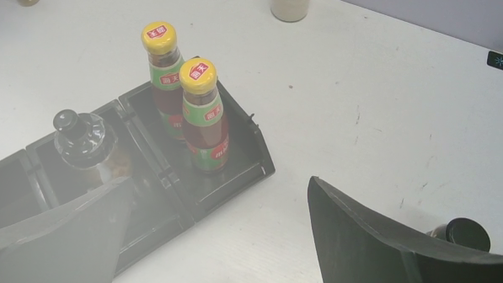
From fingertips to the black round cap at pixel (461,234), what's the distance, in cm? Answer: 28.7 cm in a straight line.
